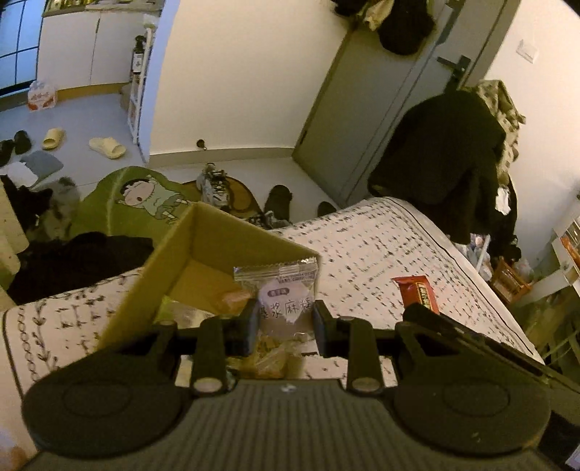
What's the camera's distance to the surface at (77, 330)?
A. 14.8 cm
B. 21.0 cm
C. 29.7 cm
B. 21.0 cm
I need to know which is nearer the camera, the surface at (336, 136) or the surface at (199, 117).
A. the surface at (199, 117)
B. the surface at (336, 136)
A. the surface at (199, 117)
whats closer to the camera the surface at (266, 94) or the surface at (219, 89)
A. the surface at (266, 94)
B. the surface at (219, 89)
B. the surface at (219, 89)
